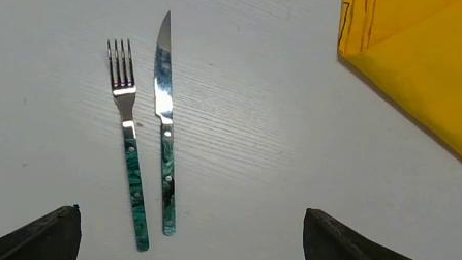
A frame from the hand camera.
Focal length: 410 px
fingertips to the fork @ <121, 64> along approach axis:
270 millimeters
the fork @ <121, 64> lateral displacement relative to the gripper:
82 millimeters to the left
fingertip-to-knife @ <162, 58> distance:
314 millimeters
